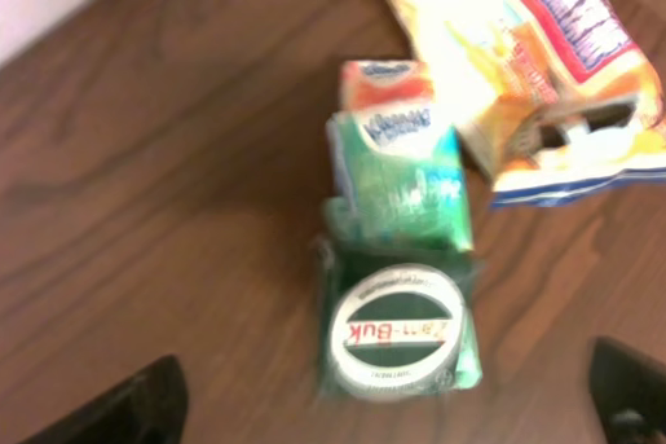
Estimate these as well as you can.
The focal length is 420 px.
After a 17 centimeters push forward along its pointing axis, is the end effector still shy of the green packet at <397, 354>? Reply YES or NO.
NO
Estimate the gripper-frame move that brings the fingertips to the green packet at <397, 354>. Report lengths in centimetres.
right 0.9 centimeters, down 5.2 centimeters, forward 7.1 centimeters
